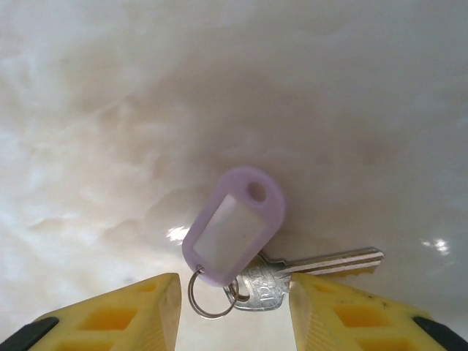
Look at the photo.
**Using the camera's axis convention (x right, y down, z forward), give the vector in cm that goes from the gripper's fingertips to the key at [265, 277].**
(1.0, -0.2, 0.4)

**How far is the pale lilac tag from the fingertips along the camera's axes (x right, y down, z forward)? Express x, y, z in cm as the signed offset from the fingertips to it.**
(0.2, -2.4, -0.5)

